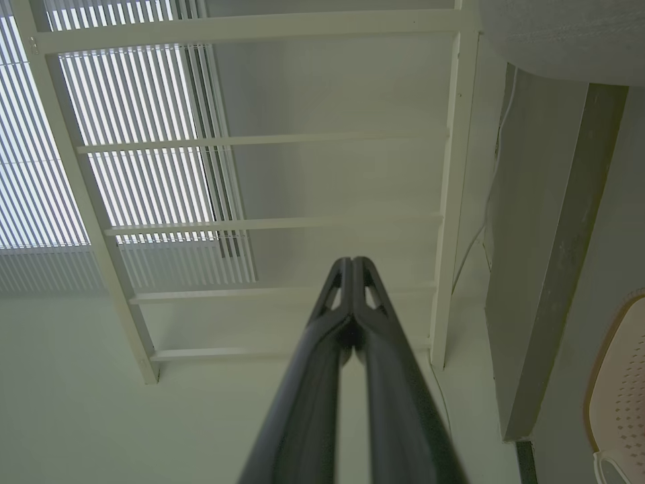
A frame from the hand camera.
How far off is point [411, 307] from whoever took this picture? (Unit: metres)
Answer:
The depth is 0.986 metres.
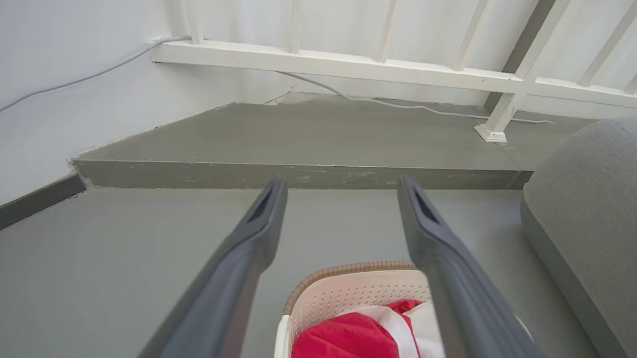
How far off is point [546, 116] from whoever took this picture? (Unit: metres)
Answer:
The depth is 0.914 metres.
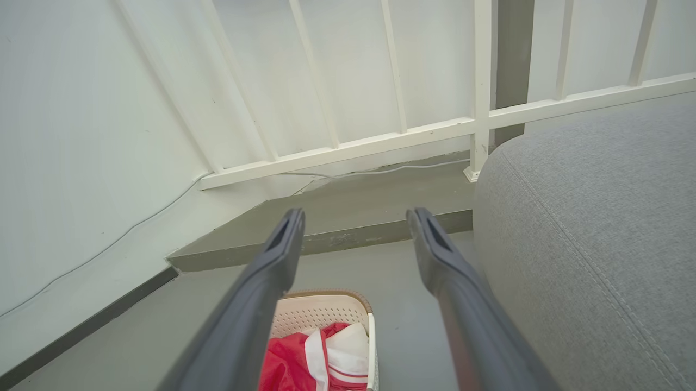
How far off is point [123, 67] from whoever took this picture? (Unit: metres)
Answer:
The depth is 0.641 metres.
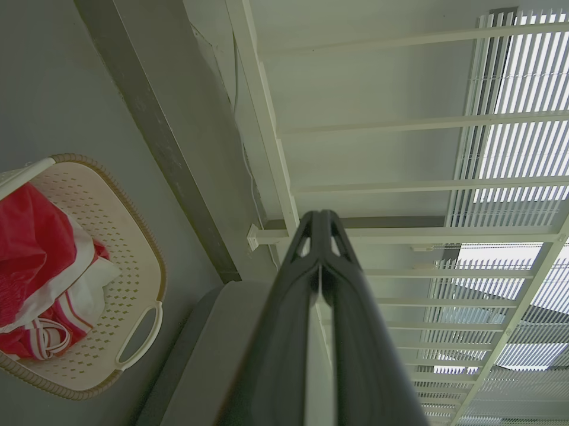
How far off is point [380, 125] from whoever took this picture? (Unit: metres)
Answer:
The depth is 0.671 metres.
